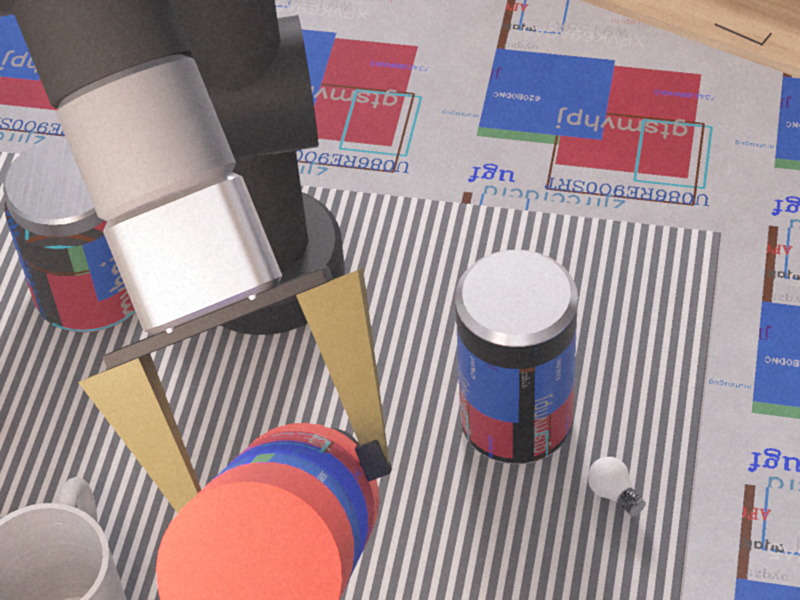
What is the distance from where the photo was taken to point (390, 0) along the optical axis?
2.52 meters

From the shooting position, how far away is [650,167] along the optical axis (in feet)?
7.58

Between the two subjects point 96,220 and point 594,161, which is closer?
point 96,220

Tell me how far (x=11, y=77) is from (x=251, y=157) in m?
1.50

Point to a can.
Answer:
[516, 355]

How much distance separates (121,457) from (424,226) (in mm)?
248

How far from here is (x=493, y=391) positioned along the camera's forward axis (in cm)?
101.8

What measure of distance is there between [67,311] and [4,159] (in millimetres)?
168

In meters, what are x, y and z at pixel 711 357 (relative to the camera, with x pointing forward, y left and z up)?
(2.125, -0.357, -0.066)

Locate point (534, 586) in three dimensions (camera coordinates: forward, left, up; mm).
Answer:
(1024, -74, -158)

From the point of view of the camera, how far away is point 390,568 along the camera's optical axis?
1036 mm

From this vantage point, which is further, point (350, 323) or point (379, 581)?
point (379, 581)

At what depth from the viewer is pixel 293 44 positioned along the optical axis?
1.01 meters

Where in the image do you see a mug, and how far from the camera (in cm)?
(57, 551), 99.1 cm

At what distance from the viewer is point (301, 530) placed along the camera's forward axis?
1.948ft

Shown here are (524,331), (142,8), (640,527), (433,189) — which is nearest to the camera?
(142,8)

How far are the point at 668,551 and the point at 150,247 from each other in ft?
1.46

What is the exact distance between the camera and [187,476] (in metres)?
0.71

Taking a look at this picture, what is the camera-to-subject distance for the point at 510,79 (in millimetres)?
2417
